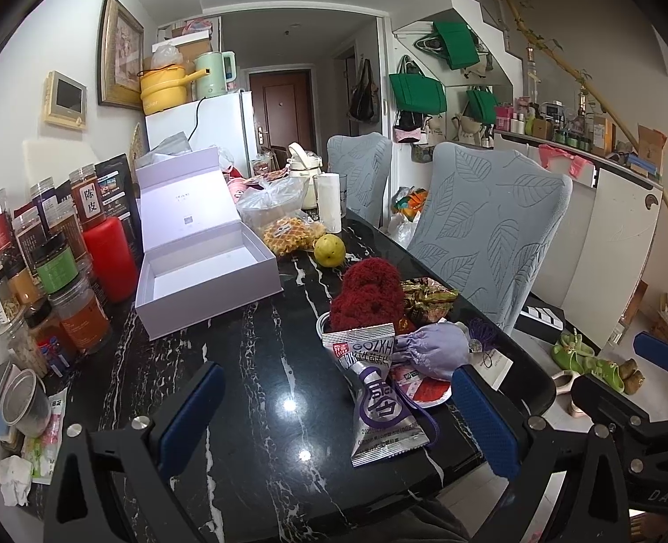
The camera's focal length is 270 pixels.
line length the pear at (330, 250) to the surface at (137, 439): 0.397 meters
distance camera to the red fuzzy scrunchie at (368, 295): 0.270 meters
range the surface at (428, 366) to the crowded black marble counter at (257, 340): 0.205 meters
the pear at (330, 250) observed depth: 0.437 meters
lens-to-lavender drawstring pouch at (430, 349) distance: 0.240 meters
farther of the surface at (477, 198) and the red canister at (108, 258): the surface at (477, 198)
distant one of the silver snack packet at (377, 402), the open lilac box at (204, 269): the open lilac box
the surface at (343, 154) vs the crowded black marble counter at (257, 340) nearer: the crowded black marble counter at (257, 340)
